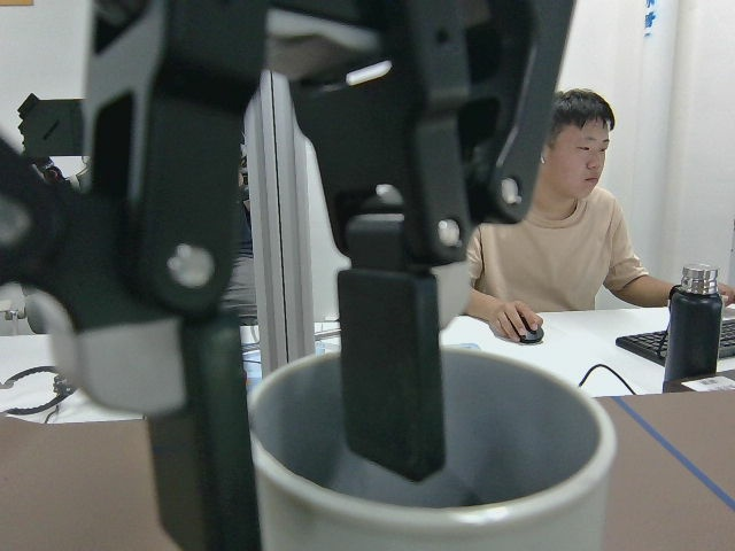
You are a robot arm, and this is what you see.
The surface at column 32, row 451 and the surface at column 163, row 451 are 608mm apart.
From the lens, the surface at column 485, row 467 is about 162mm away.
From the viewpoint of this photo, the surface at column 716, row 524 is 435mm away.
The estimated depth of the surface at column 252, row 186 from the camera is 566mm.
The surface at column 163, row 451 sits 90mm from the camera.
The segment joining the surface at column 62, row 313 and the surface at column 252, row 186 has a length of 512mm.
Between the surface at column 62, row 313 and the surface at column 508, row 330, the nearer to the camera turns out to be the surface at column 62, row 313.
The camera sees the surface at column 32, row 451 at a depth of 574mm.
